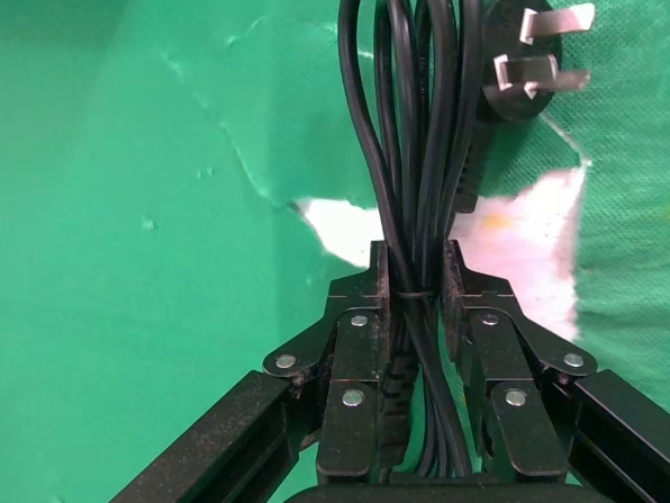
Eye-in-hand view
Tell me which of the spot at 306,2 and the spot at 581,59 is more distant from the lens.
spot at 306,2
distance from camera to the round pronged plug located at 523,57? Give it in centimeters. Roughly is fine. Just the number.
14
So which is further, the spot at 405,50 or the spot at 662,276?
spot at 662,276
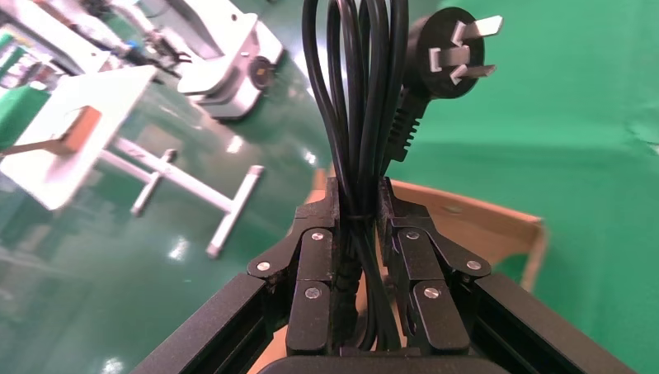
distance from camera to the box located at 481,224? Give it in centimeters. Roughly is fine. Just the number.
35
So which is further, the spot at 590,110 or the spot at 600,276?
spot at 590,110
